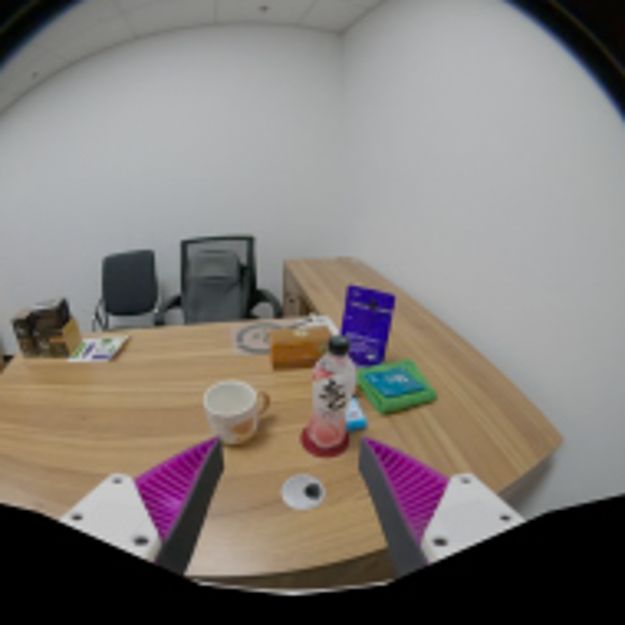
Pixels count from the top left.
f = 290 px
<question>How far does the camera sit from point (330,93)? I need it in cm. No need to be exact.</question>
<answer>157cm</answer>
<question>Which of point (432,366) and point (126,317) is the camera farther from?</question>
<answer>point (126,317)</answer>
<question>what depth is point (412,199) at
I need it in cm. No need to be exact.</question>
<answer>115cm</answer>
